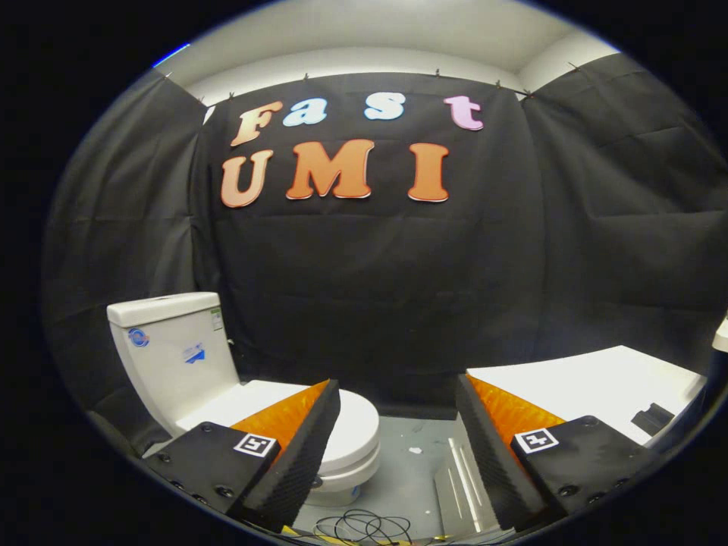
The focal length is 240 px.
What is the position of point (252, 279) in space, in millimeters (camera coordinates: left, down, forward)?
(660, 40, 1338)

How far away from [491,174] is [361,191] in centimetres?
67.8

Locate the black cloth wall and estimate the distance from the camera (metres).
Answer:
[393, 303], 1.205 metres

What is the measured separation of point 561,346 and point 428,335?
2.391 feet

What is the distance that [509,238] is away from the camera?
103.8cm

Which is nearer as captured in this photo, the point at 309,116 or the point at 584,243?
the point at 584,243

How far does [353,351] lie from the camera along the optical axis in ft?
4.203

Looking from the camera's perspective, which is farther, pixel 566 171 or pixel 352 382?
pixel 352 382

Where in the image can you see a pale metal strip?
(465,485)

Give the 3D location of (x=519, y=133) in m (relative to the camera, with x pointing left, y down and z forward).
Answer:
(-0.832, -0.930, 0.936)

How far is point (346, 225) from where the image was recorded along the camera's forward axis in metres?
1.194

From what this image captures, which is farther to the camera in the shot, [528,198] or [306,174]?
[306,174]

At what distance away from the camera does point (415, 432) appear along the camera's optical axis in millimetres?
1121

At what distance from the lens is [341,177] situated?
1.161 m

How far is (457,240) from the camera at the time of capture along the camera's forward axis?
1.105m

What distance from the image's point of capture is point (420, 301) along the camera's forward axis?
117.8 cm

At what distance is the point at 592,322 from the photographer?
713 mm

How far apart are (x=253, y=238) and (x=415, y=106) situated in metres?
1.258

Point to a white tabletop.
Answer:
(590, 379)

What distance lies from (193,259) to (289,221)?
29.97 inches
